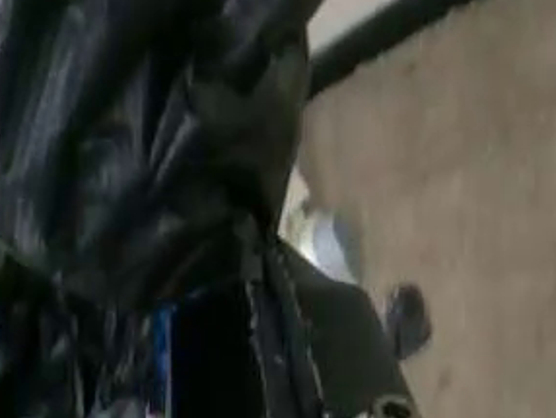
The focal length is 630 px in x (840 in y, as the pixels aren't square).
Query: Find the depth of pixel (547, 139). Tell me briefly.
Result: Somewhere near 0.623 m.
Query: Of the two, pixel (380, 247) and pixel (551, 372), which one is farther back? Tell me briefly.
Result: Pixel (380, 247), by depth.
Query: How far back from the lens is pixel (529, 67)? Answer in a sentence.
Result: It's 0.656 m away.
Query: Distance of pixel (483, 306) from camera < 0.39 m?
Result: No
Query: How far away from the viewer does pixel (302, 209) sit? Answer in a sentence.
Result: It's roughly 0.797 m from the lens.
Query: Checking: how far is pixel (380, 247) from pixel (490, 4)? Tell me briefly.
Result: Somewhere around 0.218 m.
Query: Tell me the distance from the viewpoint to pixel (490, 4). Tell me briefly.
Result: 0.704 m from the camera.
